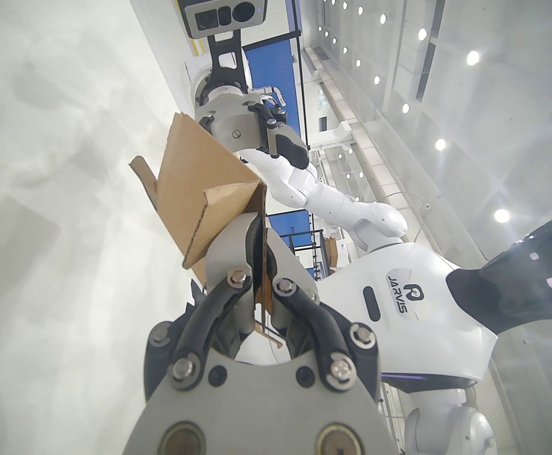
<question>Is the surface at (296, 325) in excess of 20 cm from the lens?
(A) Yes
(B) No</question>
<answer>B</answer>
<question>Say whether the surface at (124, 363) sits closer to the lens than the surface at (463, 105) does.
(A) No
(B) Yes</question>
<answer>B</answer>
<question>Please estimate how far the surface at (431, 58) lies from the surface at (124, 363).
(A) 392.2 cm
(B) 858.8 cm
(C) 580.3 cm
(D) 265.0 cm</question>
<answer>C</answer>
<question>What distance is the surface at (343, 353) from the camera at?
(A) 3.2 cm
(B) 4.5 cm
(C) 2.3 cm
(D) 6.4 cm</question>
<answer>D</answer>
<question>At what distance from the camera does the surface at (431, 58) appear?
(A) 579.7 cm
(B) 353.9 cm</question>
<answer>B</answer>
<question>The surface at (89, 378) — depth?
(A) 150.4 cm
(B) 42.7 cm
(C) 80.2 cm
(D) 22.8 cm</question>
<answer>D</answer>
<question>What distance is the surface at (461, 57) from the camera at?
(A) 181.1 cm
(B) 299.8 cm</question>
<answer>B</answer>
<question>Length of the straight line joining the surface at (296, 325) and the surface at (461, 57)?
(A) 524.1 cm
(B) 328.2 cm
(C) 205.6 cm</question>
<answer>A</answer>
